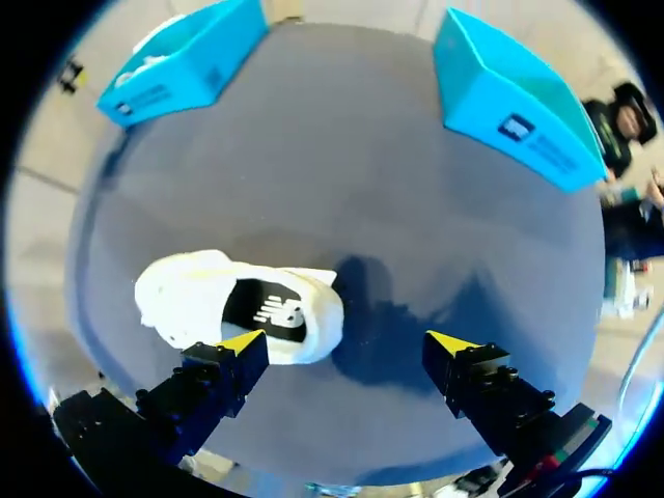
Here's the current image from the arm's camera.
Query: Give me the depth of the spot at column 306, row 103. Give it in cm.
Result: 27.7 cm
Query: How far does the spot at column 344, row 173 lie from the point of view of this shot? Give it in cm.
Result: 26.9 cm
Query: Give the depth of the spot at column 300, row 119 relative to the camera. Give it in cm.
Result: 27.4 cm
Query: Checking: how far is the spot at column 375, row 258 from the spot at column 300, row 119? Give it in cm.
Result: 22.9 cm
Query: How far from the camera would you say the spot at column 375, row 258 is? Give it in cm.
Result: 26.2 cm
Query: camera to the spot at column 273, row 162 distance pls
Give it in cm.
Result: 26.6 cm
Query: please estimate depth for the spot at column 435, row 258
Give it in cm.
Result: 26.5 cm
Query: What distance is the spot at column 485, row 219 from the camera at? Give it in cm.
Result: 27.4 cm
